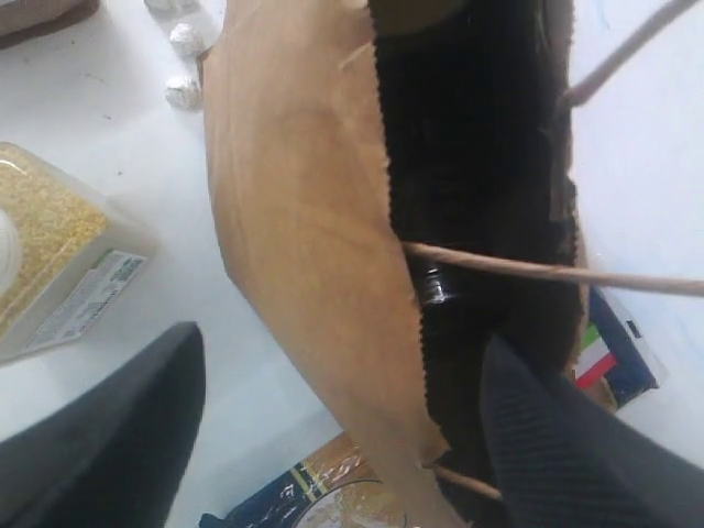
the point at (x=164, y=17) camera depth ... 35.6cm.
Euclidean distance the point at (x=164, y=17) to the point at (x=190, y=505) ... 30.2cm.
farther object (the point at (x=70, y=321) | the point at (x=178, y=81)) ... The point at (x=178, y=81).
